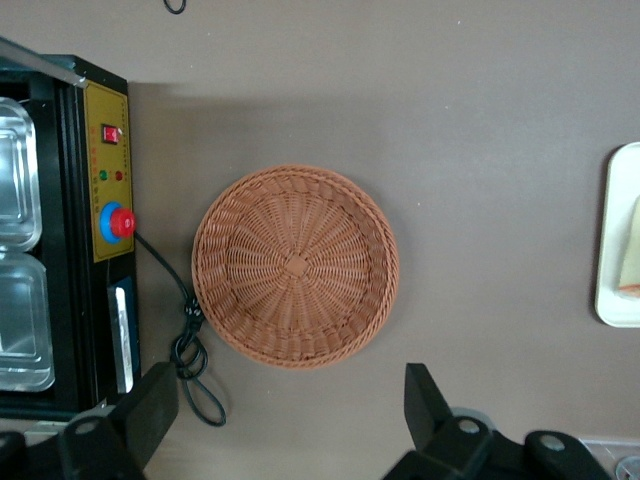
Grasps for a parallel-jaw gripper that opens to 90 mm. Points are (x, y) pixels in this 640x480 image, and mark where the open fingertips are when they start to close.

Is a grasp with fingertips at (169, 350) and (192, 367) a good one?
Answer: No

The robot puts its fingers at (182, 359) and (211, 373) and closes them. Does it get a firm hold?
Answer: Yes

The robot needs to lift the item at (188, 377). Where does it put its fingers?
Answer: [[185, 356], [208, 374]]

